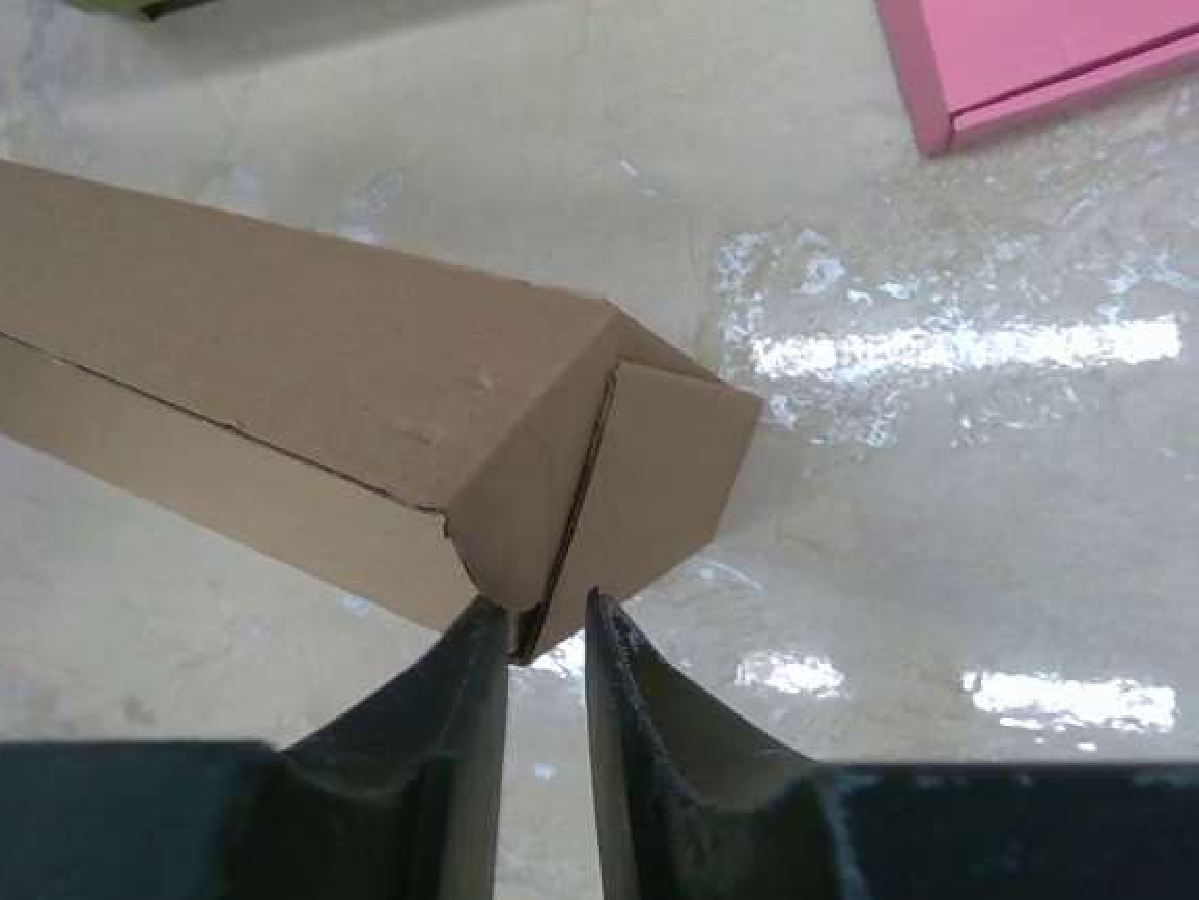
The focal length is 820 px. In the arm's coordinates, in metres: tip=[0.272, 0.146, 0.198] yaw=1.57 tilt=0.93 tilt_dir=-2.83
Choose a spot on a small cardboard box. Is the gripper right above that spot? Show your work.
Small cardboard box: pixel (426, 434)
Going straight down, the gripper lands at: (567, 601)
Offset right in the image ≈ -0.014 m
Offset up in the image ≈ 0.031 m
Image right, in the arm's axes = (cos(yaw), sin(yaw)) = (cos(1.57), sin(1.57)) = (0.001, 1.000)
Image up, in the arm's axes = (-sin(yaw), cos(yaw)) = (-1.000, 0.001)
Move = offset right · image right + offset up · image up = -0.014 · (0.001, 1.000) + 0.031 · (-1.000, 0.001) = (-0.031, -0.014) m
Goal = tip + move = (0.272, 0.146) + (-0.031, -0.014) = (0.241, 0.132) m
Distance to move = √((-0.031)² + (-0.014)²) = 0.034 m
Lined up (within 0.02 m)? 0.034 ≥ 0.02, so no
